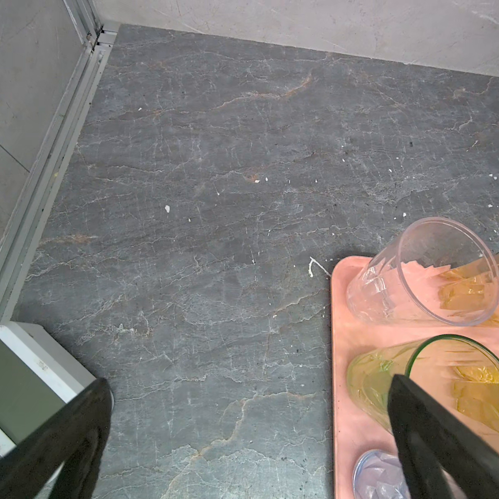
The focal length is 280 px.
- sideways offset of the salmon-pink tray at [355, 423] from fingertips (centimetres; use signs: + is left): -11.5
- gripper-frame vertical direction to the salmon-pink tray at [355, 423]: down
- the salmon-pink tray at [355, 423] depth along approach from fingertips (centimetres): 12.3
